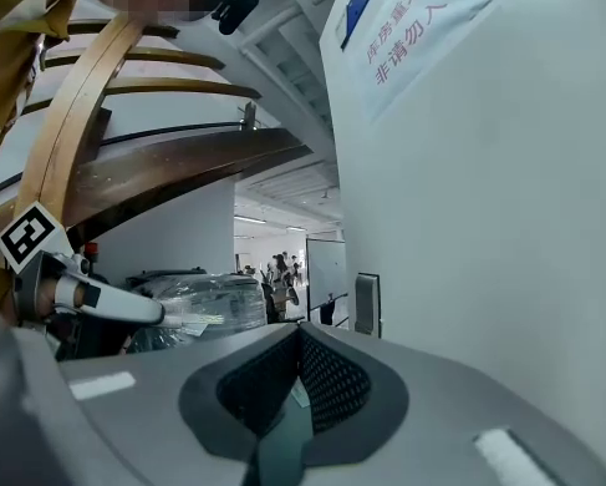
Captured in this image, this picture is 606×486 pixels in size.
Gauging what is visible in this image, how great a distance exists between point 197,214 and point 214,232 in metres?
0.318

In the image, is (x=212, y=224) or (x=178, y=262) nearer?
(x=178, y=262)

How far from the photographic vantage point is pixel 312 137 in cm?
166.9

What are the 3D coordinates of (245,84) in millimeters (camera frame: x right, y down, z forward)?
(-383, -1059, 991)

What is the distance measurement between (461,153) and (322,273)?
2.476m

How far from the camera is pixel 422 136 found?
0.203 m

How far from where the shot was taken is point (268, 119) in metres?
2.686

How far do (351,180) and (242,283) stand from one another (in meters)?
0.861

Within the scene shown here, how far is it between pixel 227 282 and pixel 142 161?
2.303 ft

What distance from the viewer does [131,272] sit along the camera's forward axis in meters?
1.436

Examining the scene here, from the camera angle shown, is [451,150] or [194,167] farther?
[194,167]

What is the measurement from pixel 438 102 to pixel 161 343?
1133 millimetres

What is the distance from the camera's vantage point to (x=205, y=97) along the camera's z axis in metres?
2.147

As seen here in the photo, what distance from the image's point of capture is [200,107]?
2095mm

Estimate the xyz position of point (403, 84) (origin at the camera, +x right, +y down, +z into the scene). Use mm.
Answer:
(153, -237, 209)

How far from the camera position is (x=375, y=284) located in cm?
32.5

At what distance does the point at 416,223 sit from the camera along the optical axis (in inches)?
9.19

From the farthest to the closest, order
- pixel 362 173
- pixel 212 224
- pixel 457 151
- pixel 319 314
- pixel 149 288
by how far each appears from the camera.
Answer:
pixel 319 314, pixel 212 224, pixel 149 288, pixel 362 173, pixel 457 151

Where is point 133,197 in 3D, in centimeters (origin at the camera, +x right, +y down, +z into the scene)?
(-68.2, -17.8, 59.0)

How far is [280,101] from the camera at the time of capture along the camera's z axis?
3.884ft

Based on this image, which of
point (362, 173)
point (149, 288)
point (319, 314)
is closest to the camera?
point (362, 173)

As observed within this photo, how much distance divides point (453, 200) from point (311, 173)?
2549mm

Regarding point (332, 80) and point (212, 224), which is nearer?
point (332, 80)
